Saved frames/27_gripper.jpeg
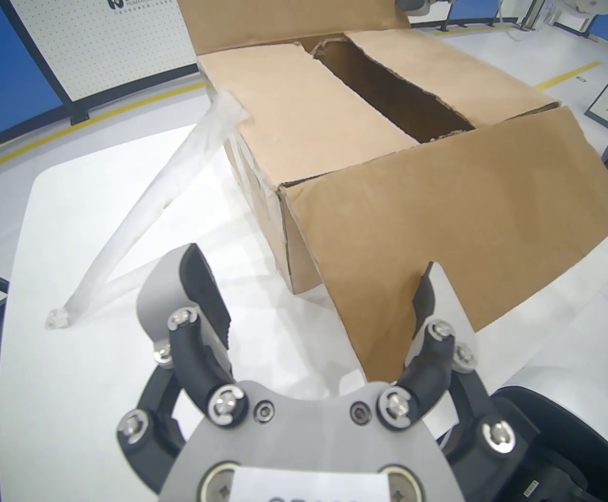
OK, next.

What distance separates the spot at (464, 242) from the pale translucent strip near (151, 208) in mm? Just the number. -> 243
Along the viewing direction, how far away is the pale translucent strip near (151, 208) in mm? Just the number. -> 200
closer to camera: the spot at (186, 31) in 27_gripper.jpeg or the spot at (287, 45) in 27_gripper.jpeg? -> spot at (287, 45) in 27_gripper.jpeg
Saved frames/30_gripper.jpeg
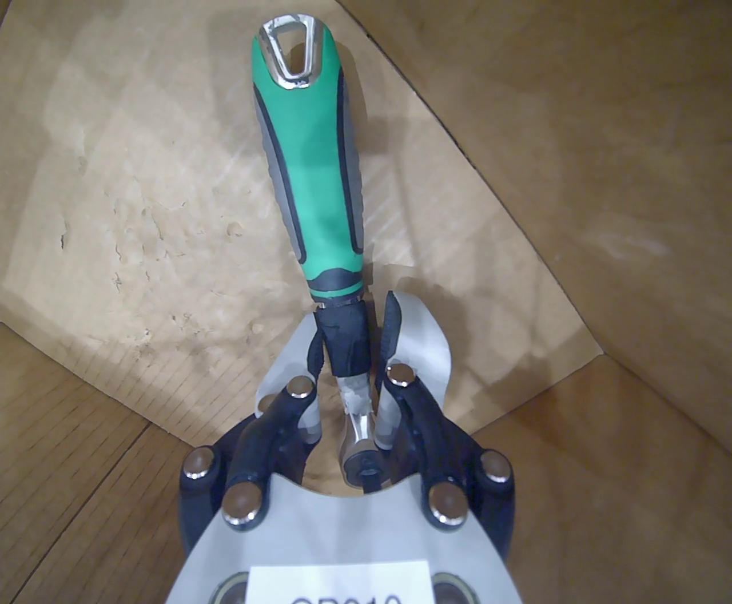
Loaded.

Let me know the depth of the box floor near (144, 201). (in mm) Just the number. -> 106
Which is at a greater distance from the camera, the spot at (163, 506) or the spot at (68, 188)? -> spot at (163, 506)
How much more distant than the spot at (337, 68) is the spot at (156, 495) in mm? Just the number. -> 69
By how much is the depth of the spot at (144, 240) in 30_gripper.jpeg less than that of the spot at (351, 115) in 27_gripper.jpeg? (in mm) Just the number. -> 63
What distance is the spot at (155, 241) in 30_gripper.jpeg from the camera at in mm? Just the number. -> 113
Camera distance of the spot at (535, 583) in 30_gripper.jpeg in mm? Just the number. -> 95
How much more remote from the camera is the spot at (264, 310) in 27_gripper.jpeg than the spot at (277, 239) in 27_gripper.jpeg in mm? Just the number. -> 58
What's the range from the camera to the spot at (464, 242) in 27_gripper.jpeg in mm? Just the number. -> 136
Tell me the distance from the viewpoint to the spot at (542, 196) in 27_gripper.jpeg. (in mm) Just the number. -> 155
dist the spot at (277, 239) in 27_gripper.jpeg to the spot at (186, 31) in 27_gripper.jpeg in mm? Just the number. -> 2373
